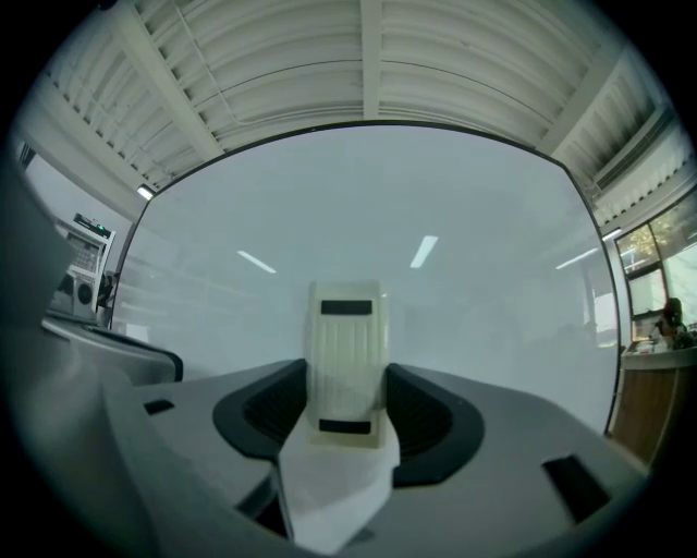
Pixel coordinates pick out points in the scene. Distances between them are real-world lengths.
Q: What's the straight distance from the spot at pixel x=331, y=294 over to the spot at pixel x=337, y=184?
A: 0.152 m
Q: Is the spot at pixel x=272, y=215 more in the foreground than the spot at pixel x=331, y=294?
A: no
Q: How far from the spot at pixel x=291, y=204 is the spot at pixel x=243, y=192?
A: 0.102 m
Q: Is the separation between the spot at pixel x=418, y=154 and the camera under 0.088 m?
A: no
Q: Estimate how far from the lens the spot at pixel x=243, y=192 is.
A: 0.215 m
